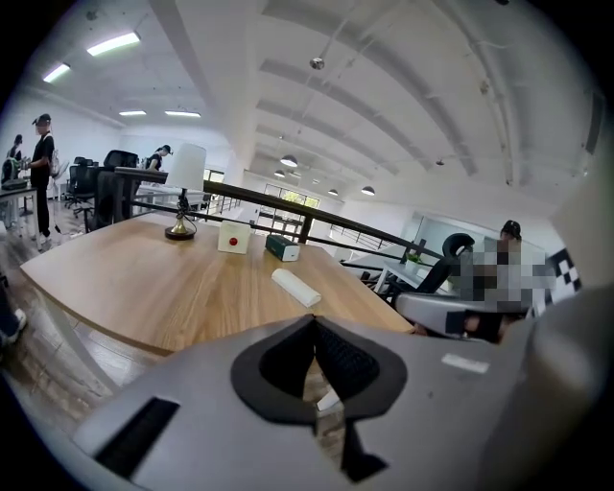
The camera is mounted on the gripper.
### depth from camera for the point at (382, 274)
Approximately 1.39 m

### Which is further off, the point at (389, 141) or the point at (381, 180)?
The point at (381, 180)

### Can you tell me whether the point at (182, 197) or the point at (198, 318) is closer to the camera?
The point at (198, 318)

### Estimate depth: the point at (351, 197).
Approximately 6.41 m

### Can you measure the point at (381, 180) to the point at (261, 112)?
Approximately 5.11 m

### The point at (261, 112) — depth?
Approximately 3.36 m

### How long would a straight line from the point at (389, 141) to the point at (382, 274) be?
Approximately 4.21 m

